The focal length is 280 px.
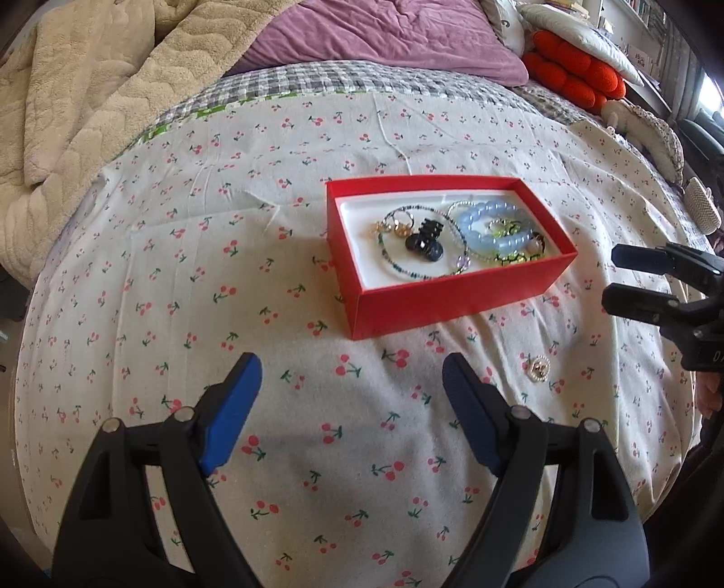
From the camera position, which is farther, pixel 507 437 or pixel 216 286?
pixel 216 286

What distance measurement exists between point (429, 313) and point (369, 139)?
0.242m

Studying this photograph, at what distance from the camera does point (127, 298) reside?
0.184 meters

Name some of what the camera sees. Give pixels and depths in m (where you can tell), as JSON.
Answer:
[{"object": "black hair clip", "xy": [426, 238], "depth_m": 0.160}, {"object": "small pearl brooch", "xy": [539, 367], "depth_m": 0.168}, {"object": "red box", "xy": [453, 296], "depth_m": 0.155}, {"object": "pale blue bead bracelet", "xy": [493, 229]}]

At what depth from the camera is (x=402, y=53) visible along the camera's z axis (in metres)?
0.443

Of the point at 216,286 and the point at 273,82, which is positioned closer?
the point at 216,286

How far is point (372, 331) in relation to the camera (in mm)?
168

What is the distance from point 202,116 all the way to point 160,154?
2.94 inches

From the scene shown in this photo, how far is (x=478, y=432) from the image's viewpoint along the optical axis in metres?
0.073

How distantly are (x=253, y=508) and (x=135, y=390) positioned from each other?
0.380 feet

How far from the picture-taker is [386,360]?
16.9 cm

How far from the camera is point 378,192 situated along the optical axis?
191mm

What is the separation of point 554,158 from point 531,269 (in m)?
0.307

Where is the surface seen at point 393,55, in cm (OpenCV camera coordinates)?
(9.5, -49.6, 44.4)

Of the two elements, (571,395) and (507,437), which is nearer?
(507,437)

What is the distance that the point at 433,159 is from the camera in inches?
10.85

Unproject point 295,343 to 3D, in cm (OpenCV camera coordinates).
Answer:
(-3.4, 3.6, 16.6)

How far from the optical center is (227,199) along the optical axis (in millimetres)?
229
